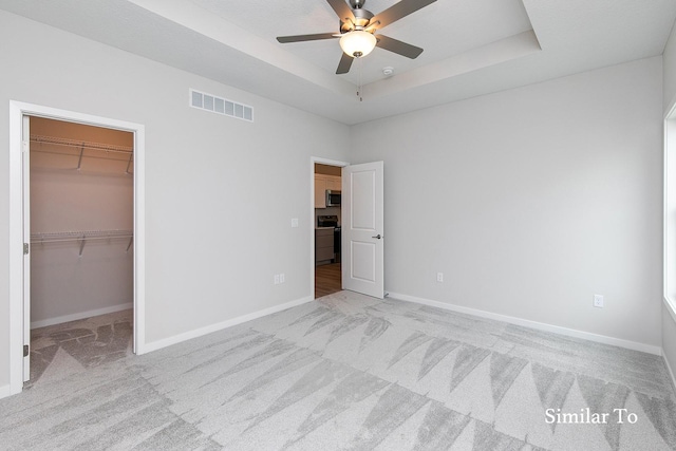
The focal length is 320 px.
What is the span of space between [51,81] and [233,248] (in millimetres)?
2098

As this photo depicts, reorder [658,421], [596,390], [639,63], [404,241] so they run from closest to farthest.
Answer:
[658,421] < [596,390] < [639,63] < [404,241]

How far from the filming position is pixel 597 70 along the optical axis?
313 centimetres

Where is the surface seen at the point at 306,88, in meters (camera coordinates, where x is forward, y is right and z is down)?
(3.64, -0.35, -1.56)

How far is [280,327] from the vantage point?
3.57m

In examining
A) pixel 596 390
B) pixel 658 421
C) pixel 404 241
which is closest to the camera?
pixel 658 421

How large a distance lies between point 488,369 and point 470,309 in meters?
1.47

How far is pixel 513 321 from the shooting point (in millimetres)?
3691

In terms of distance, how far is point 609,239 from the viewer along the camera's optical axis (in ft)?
10.2

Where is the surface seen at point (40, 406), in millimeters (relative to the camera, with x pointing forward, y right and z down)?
(2150, -1996, 1213)

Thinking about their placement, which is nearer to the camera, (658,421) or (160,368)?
(658,421)

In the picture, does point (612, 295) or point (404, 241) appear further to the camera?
point (404, 241)

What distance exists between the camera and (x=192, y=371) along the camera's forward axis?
2625 millimetres

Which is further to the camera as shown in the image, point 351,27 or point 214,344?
point 214,344

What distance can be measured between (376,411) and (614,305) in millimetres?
2671

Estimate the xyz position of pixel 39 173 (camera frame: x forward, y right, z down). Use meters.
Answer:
(3.59, -3.35, -0.58)

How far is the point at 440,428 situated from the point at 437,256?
2630 millimetres

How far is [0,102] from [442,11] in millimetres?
3342

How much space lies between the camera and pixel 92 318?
388cm

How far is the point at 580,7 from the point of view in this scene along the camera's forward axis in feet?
7.32

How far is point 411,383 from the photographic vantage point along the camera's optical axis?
2.42 m

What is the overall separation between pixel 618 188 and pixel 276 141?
370 centimetres

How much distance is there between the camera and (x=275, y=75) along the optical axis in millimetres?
3297
